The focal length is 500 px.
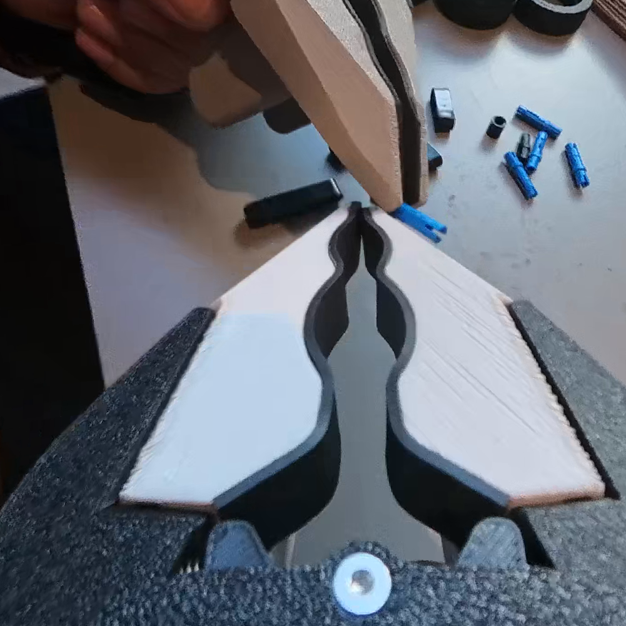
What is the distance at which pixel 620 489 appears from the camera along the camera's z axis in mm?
64

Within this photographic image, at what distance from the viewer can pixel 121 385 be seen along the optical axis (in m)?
0.085

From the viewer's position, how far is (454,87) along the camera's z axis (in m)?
0.232

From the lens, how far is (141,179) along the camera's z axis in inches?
8.04

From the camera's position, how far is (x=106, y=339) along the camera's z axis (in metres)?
0.179

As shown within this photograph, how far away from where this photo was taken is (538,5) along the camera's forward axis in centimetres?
23.8

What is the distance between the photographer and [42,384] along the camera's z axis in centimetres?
25.7
